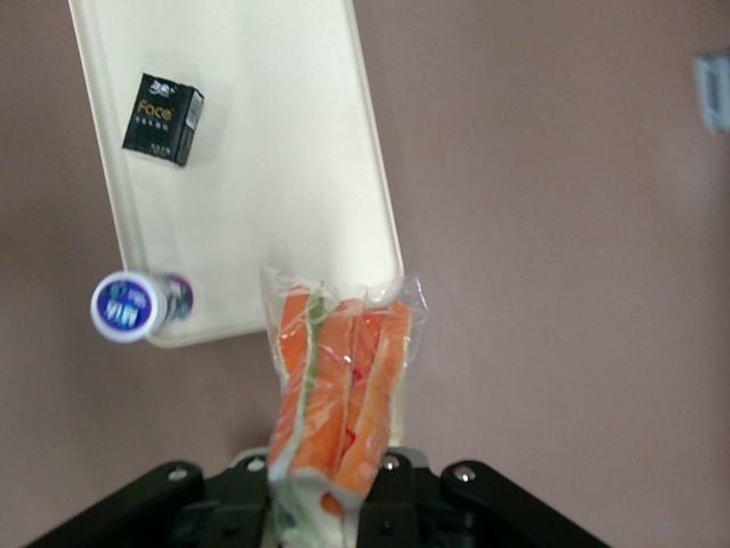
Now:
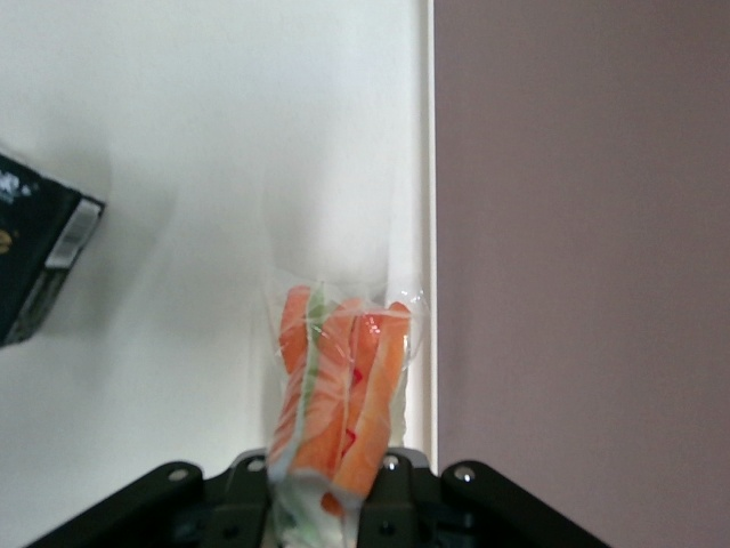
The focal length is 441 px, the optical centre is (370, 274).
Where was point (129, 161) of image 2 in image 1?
[209, 76]
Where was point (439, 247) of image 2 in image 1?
[373, 88]
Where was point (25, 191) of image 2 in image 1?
[172, 90]
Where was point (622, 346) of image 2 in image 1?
[492, 124]
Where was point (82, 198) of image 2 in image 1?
[194, 90]
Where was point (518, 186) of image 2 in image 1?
[412, 46]
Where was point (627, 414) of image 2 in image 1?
[503, 163]
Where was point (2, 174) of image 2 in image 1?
[161, 84]
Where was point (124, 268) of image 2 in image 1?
[217, 128]
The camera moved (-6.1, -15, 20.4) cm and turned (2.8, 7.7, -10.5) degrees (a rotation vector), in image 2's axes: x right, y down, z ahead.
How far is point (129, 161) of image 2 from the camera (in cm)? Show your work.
Match in image 1: (209, 76)
Lens distortion: small
With the camera's turn undone = (209, 76) rotated by (-2.8, -7.7, 10.5) degrees = (182, 59)
Shift in y = 59 - 161 = -102 px
Pixels from centre = 59 - 274 = -215 px
Depth = (focal length × move down - pixels from centre × move ahead) / shift = (441 × (-15) - (-215) × 20.4) / (-102) = (-6615 - (-4386)) / (-102) = -2229 / (-102) = 21.9 cm
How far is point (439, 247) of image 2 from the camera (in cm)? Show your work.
Match in image 1: (373, 88)
Lens distortion: small
With the camera's turn undone = (373, 88) rotated by (-2.8, -7.7, 10.5) degrees = (346, 111)
Shift in y = 111 - 247 = -136 px
Pixels from centre = 111 - 274 = -163 px
Depth = (focal length × move down - pixels from centre × move ahead) / shift = (441 × (-15) - (-163) × 20.4) / (-136) = (-6615 - (-3325.2)) / (-136) = -3289.8 / (-136) = 24.2 cm
